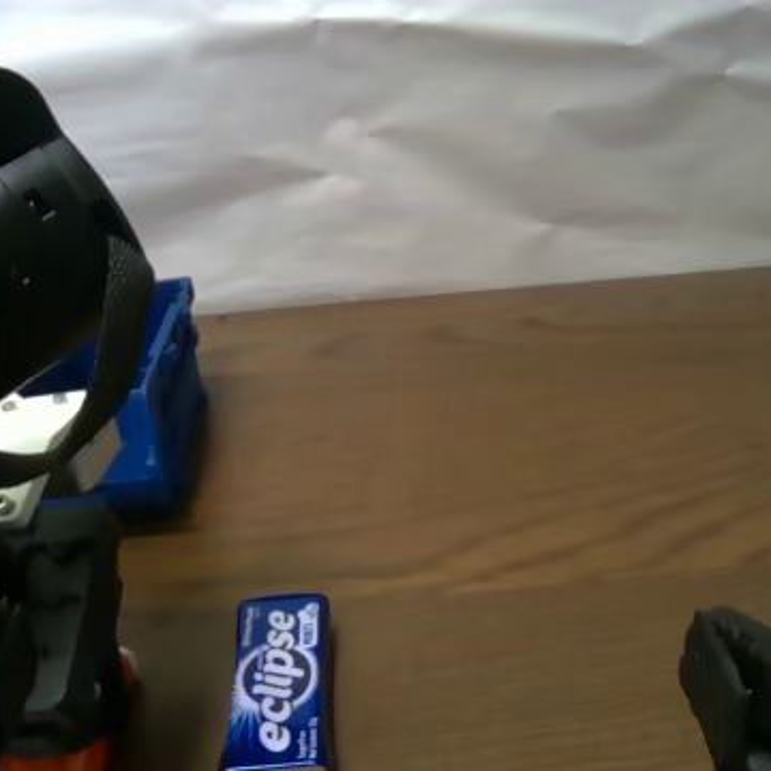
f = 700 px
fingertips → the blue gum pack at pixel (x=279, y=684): 7 inches
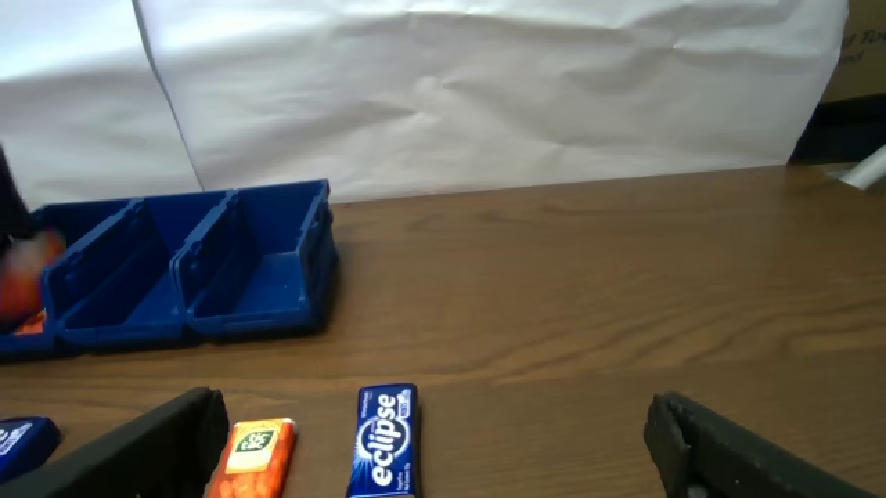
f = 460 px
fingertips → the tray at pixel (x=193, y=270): 13 inches
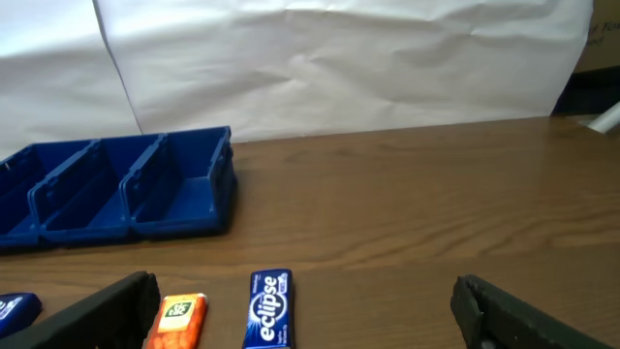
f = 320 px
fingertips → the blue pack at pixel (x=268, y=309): 7 inches
